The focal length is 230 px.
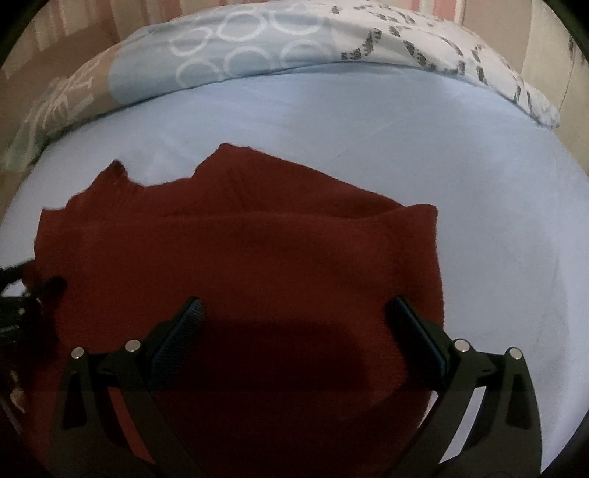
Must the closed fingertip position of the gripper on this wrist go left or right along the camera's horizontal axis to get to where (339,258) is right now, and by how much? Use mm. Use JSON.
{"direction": "right", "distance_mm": 21}

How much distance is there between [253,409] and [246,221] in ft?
0.32

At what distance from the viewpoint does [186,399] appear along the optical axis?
0.254ft

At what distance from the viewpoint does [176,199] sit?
15.9 cm

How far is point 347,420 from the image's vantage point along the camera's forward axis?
7.2cm

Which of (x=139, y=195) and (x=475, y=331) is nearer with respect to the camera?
(x=475, y=331)

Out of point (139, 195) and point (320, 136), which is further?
point (320, 136)

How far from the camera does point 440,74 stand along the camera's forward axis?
275 millimetres

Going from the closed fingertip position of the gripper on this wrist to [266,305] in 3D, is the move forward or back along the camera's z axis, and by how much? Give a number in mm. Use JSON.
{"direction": "back", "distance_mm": 25}

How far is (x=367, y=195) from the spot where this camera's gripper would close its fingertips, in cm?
7.8

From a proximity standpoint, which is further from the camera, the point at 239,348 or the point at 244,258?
the point at 244,258

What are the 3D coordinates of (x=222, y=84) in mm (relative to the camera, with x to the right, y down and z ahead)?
(-129, -268, 321)

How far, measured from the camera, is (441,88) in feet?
0.86

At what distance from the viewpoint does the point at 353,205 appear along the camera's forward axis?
13.9 cm

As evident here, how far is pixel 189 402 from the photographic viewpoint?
7.7 cm

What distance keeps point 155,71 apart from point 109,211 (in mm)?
347

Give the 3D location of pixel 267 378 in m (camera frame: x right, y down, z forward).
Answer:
(-0.013, 0.065, 0.087)

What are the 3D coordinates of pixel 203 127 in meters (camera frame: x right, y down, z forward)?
(-0.110, -0.130, 0.234)

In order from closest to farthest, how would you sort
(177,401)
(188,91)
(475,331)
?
(177,401) → (475,331) → (188,91)

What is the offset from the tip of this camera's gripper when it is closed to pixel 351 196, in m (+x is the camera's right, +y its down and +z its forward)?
(0.036, -0.062, 0.014)

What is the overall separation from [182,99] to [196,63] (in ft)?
0.25

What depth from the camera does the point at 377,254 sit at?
0.11 m

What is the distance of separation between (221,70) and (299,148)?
0.926 ft

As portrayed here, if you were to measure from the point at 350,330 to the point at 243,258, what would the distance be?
65 mm

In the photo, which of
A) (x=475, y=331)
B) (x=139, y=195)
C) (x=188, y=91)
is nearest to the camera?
(x=475, y=331)

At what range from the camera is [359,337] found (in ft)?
0.31

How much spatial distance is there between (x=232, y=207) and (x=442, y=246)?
0.15 meters
